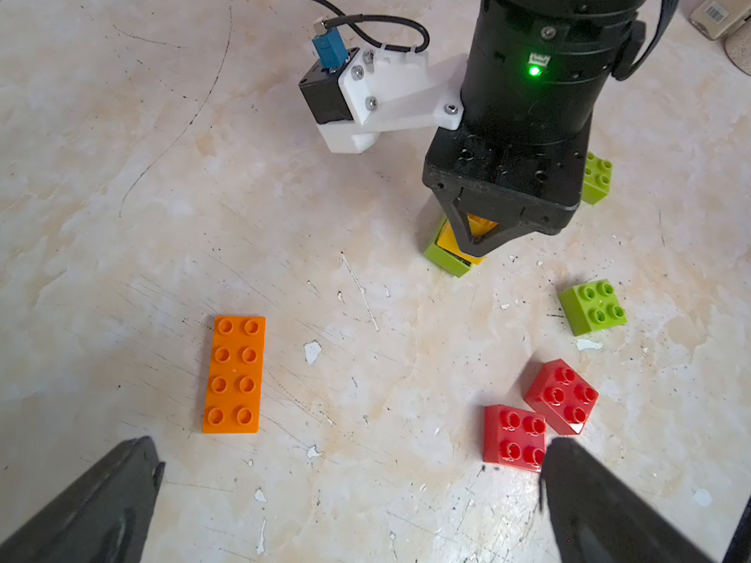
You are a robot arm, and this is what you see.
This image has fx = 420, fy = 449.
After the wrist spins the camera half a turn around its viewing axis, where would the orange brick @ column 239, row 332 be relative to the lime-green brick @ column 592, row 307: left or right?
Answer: right
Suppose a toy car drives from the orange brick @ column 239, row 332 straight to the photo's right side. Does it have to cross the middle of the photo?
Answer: yes
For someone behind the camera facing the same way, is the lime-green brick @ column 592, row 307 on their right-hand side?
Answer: yes
